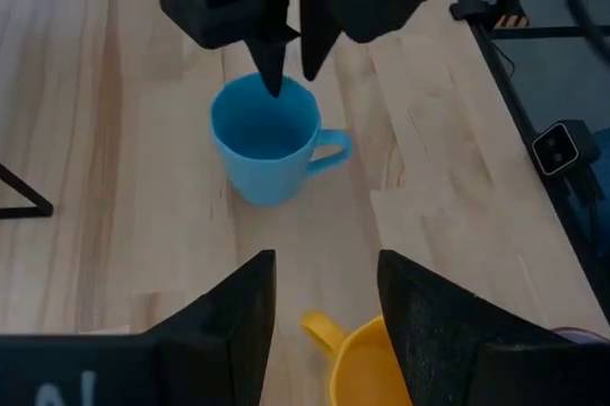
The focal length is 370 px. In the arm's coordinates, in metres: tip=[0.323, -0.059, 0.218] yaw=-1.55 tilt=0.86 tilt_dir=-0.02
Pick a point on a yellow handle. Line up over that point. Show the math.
Yellow handle: at (323, 331)
Spot straight below the gripper: (298, 361)
Offset right in the picture ~ 0.012 m
Offset up in the picture ~ 0.009 m
Picture right, in the arm's axes = (cos(yaw), sin(yaw)) = (cos(-1.55), sin(-1.55)) = (0.021, -1.000)
Picture up, in the arm's axes = (-sin(yaw), cos(yaw)) = (1.000, 0.021)
Move = offset right * picture right + offset up * picture up = 0.012 * (0.021, -1.000) + 0.009 * (1.000, 0.021) = (0.009, -0.012) m
Target = tip + move = (0.323, -0.059) + (0.009, -0.012) = (0.332, -0.071) m
Length of the move = sqrt(0.009**2 + (-0.012)**2) = 0.015 m
Lined up to begin with (within 0.02 m)? 0.015 < 0.02, so yes
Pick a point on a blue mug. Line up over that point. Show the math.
Blue mug: at (268, 133)
Spot straight below the gripper: (298, 361)
Offset right in the picture ~ -0.034 m
Offset up in the picture ~ 0.203 m
Picture right, in the arm's axes = (cos(yaw), sin(yaw)) = (cos(-1.55), sin(-1.55)) = (0.021, -1.000)
Picture up, in the arm's axes = (-sin(yaw), cos(yaw)) = (1.000, 0.021)
Move = offset right * picture right + offset up * picture up = -0.034 * (0.021, -1.000) + 0.203 * (1.000, 0.021) = (0.202, 0.038) m
Target = tip + move = (0.323, -0.059) + (0.202, 0.038) = (0.525, -0.021) m
Length of the move = sqrt(0.202**2 + 0.038**2) = 0.206 m
Lined up to begin with (within 0.02 m)? 0.206 >= 0.02, so no
